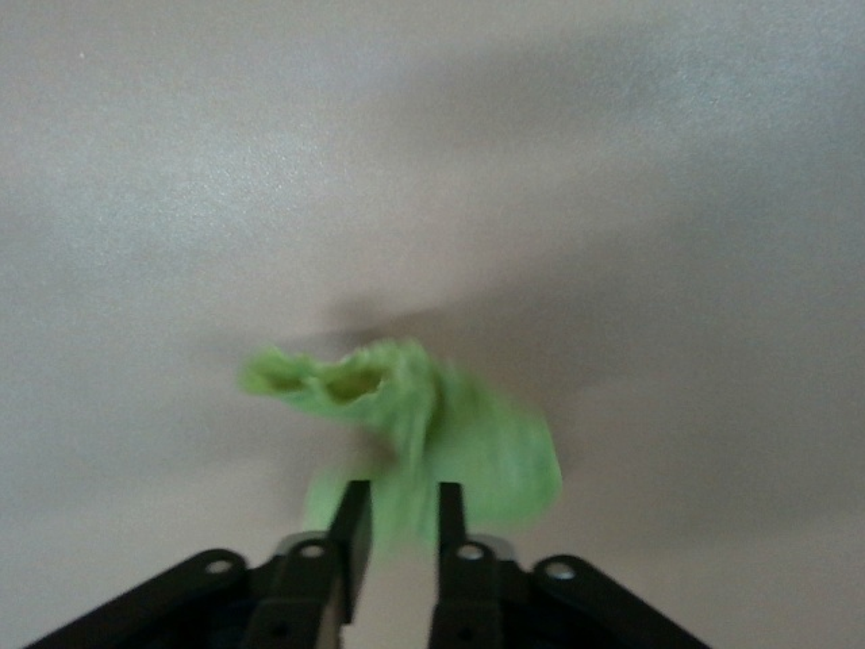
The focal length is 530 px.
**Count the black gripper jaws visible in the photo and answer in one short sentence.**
There are two black gripper jaws.

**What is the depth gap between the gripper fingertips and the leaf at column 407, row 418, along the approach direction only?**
5.5 cm

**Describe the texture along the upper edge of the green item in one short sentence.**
Its upper edge is ruffled and wavy.

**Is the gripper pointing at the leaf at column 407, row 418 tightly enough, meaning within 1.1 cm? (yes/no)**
no

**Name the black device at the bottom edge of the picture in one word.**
Gripper

